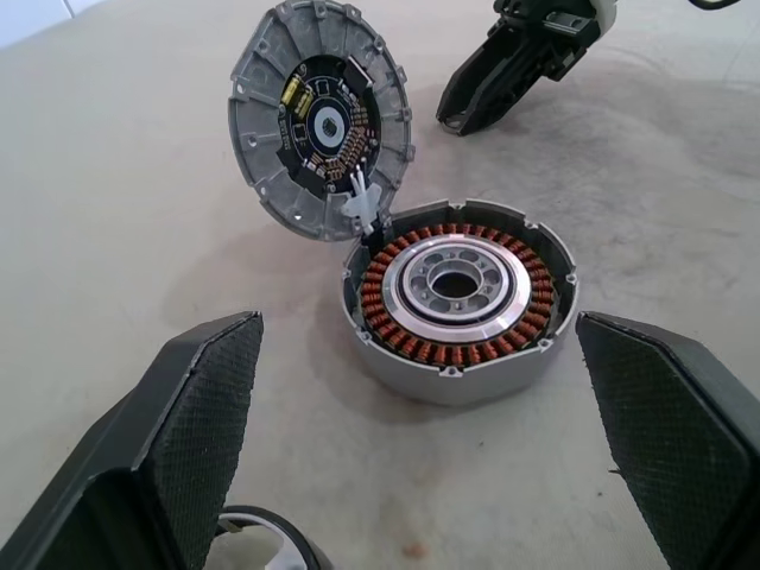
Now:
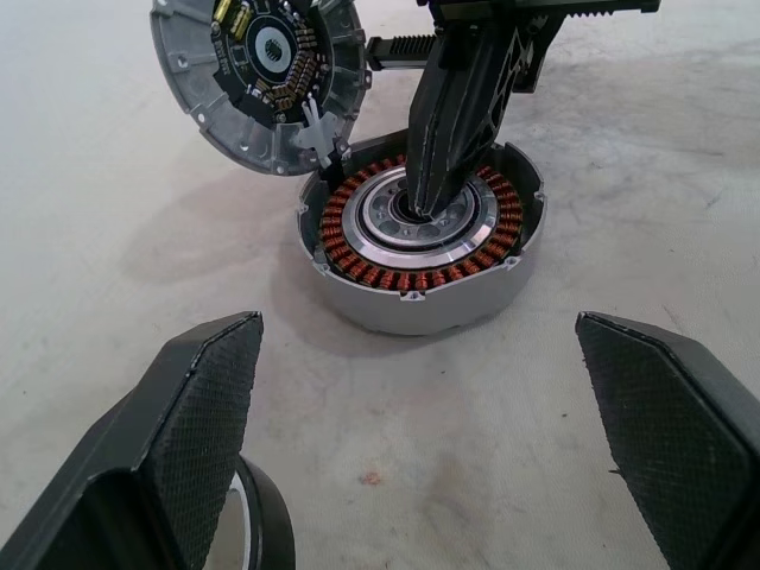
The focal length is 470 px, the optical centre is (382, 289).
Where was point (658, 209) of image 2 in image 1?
[679, 288]
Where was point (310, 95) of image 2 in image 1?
[358, 167]
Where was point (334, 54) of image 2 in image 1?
[382, 129]
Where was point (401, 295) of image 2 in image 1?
[440, 370]
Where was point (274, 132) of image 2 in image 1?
[325, 201]
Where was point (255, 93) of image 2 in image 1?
[310, 165]
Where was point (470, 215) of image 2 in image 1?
[505, 292]
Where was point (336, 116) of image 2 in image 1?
[381, 187]
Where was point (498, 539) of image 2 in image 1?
out of view
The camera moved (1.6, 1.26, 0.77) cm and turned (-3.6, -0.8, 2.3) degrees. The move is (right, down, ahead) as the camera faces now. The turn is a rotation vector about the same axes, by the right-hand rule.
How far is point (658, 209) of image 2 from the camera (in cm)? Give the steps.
Same point in image 1: (679, 288)
Lens distortion: small
Corrected for the turn = (679, 288) rotated by (3.6, 0.8, -2.3) degrees = (688, 246)
Disparity in y = 246 - 209 = 37 px
Pixels from centre = 246 - 289 = -43 px
Depth = (focal length · move down - pixels from centre · move ahead) / disparity = (470 · 1.26 - (-43) · 0.77) / 37 = (592.2 - (-33.11)) / 37 = 625.31 / 37 = 16.9 cm
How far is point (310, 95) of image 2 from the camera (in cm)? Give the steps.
Same point in image 1: (358, 167)
Lens distortion: small
Corrected for the turn = (358, 167) rotated by (3.6, 0.8, -2.3) degrees = (359, 136)
Disparity in x = 359 - 310 = 49 px
Pixels from centre = 359 - 382 = -23 px
Depth = (focal length · move right - pixels from centre · move ahead) / disparity = (470 · 1.6 - (-23) · 0.77) / 49 = (752 - (-17.71)) / 49 = 769.71 / 49 = 15.7 cm
